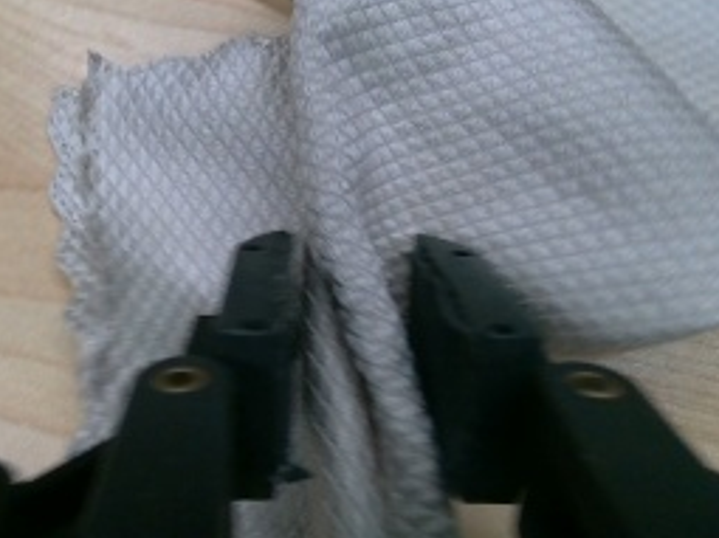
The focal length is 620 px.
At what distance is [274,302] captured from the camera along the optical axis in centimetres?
7.6

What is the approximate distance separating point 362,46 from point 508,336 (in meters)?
0.055

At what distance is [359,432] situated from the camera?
0.088m

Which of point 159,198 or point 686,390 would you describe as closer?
point 159,198

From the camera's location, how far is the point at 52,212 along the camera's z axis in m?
0.106

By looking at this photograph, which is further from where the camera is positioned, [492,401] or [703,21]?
[703,21]

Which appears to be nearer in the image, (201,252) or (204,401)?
(204,401)

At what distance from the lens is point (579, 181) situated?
99 mm

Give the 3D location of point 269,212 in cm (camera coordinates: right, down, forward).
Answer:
(-1.5, -0.9, 10.1)

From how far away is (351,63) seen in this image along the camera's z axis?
100mm

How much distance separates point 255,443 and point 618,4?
103 millimetres

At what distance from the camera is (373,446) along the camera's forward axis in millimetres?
88

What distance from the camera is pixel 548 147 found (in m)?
0.099

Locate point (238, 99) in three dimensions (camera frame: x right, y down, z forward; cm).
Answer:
(-2.1, -2.9, 10.5)

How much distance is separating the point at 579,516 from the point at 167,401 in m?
0.041

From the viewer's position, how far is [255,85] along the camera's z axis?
0.107m

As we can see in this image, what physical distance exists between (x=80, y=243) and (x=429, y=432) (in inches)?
2.49

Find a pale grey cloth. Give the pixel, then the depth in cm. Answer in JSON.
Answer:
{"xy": [548, 111], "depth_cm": 9.9}
